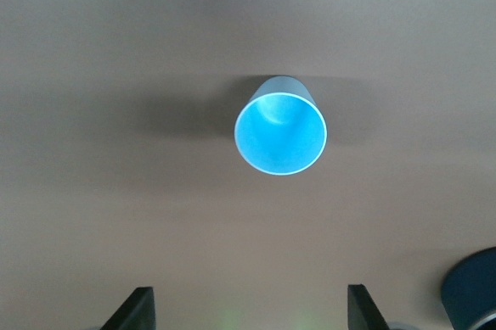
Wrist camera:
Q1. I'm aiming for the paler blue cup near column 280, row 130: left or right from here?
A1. right

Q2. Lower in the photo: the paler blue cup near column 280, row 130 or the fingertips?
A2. the fingertips

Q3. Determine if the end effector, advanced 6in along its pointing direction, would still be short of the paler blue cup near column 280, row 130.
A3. yes

